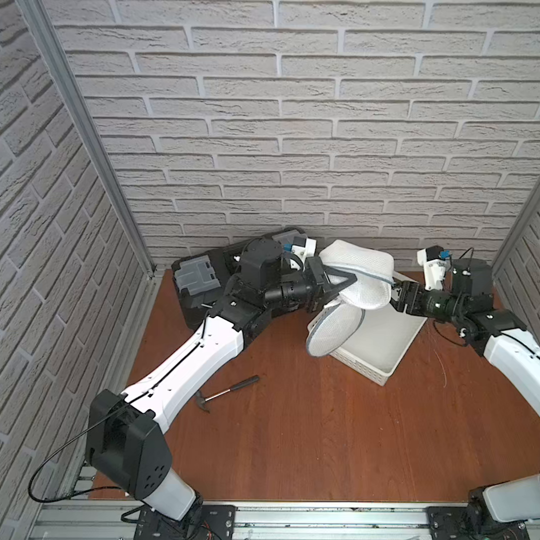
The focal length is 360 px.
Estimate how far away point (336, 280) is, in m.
0.70
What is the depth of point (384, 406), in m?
0.93
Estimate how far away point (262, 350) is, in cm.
102.9
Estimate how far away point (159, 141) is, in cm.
92.8
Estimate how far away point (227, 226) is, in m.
1.14
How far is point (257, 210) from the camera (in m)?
1.09
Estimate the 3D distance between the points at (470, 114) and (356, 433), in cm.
82.5
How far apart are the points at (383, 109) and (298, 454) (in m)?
0.85
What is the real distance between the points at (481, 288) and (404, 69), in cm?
52.8
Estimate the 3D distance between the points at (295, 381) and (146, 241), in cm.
67.7
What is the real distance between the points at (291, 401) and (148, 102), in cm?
80.5
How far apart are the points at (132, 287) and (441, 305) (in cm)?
94.6
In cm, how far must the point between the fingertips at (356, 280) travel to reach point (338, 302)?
5.9
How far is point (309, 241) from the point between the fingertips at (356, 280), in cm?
12.2
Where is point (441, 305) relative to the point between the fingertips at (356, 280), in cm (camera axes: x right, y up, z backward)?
16.3, -4.8, 0.4
